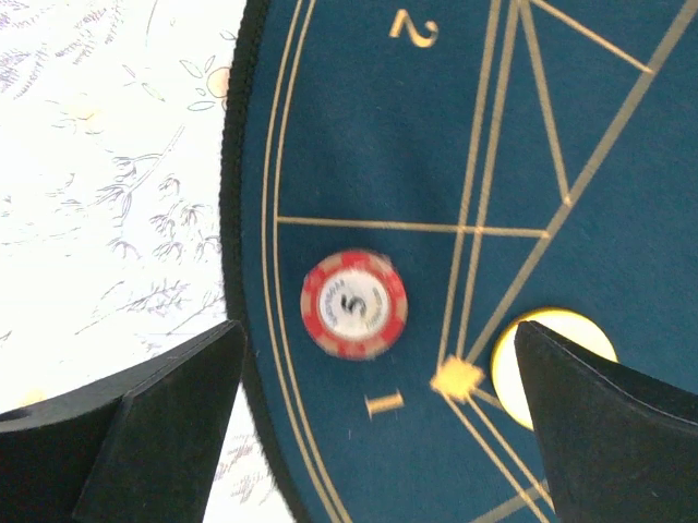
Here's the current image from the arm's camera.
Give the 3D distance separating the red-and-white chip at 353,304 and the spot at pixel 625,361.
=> ~11.7 centimetres
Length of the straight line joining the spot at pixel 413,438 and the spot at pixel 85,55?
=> ~20.8 centimetres
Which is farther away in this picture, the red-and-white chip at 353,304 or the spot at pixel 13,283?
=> the spot at pixel 13,283
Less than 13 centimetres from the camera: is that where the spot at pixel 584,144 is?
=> no
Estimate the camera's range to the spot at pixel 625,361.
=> ~18.7 centimetres
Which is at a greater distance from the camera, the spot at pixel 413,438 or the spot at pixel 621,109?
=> the spot at pixel 413,438
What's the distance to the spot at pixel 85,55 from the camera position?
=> ~19.6 centimetres
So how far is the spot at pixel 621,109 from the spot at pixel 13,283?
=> ~26.2 centimetres
